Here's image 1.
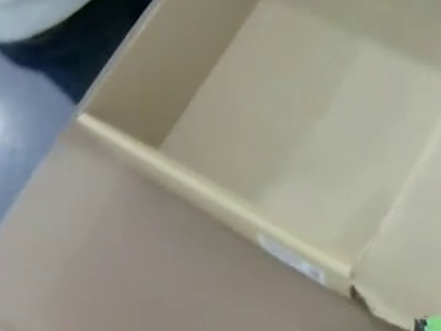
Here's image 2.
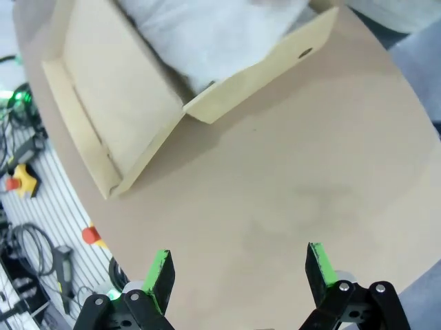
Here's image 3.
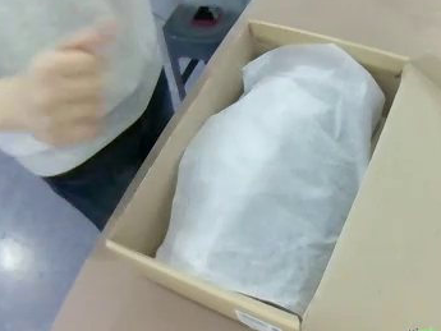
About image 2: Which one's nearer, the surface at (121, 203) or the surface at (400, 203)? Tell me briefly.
The surface at (400, 203), by the look of it.

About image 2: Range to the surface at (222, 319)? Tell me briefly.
I'd say 334 millimetres.

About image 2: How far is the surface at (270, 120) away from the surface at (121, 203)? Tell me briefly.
250 millimetres or so.

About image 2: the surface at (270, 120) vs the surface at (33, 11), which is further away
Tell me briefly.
The surface at (33, 11) lies farther out.

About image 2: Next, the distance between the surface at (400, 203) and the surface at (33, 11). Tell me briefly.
975 millimetres

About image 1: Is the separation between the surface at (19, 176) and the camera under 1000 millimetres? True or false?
false

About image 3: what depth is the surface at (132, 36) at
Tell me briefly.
The depth is 672 millimetres.

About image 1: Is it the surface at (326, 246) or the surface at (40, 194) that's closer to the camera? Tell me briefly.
The nearer one is the surface at (326, 246).

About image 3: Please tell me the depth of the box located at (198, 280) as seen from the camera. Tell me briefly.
The depth is 402 millimetres.

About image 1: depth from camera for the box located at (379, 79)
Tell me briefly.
I'd estimate 484 millimetres.

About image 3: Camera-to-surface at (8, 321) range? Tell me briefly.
It's 1552 millimetres away.

